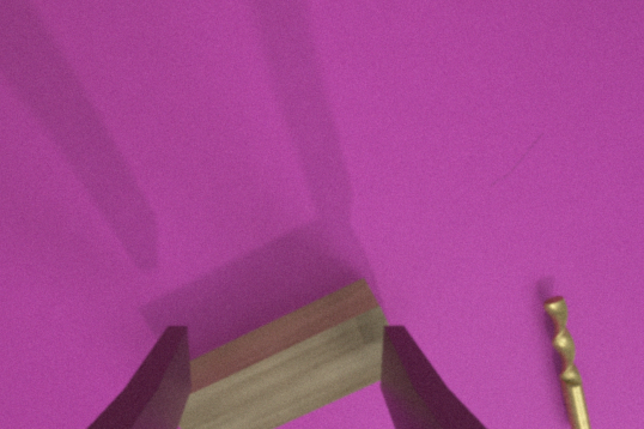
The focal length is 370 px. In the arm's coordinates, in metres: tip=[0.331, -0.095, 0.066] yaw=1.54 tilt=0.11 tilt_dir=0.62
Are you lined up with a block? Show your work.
Block: pixel (285, 369)
Going straight down, the gripper lands at: (281, 315)
Error right in the image ≈ 0.000 m
Error up in the image ≈ -0.008 m
Image right, in the arm's axes = (cos(yaw), sin(yaw)) = (cos(1.54), sin(1.54)) = (0.031, 1.000)
Image up, in the arm's axes = (-sin(yaw), cos(yaw)) = (-1.000, 0.031)
Move = error right × image right + error up × image up = 0.000 × (0.031, 1.000) + (-0.008) × (-1.000, 0.031) = (0.008, 0.000) m
Target = tip + move = (0.331, -0.095) + (0.008, 0.000) = (0.339, -0.095) m
Length of the move = √(0.008² + 0.000²) = 0.008 m
Lined up (within 0.02 m)? 0.008 < 0.02, so yes
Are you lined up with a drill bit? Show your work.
Drill bit: pixel (569, 370)
Going straight down, the gripper lands at: (281, 315)
Error right in the image ≈ 0.118 m
Error up in the image ≈ -0.028 m
Image right, in the arm's axes = (cos(yaw), sin(yaw)) = (cos(1.54), sin(1.54)) = (0.031, 1.000)
Image up, in the arm's axes = (-sin(yaw), cos(yaw)) = (-1.000, 0.031)
Move = error right × image right + error up × image up = 0.118 × (0.031, 1.000) + (-0.028) × (-1.000, 0.031) = (0.032, 0.117) m
Target = tip + move = (0.331, -0.095) + (0.032, 0.117) = (0.363, 0.022) m
Length of the move = √(0.032² + 0.117²) = 0.121 m
Lined up (within 0.02 m)? 0.121 ≥ 0.02, so no
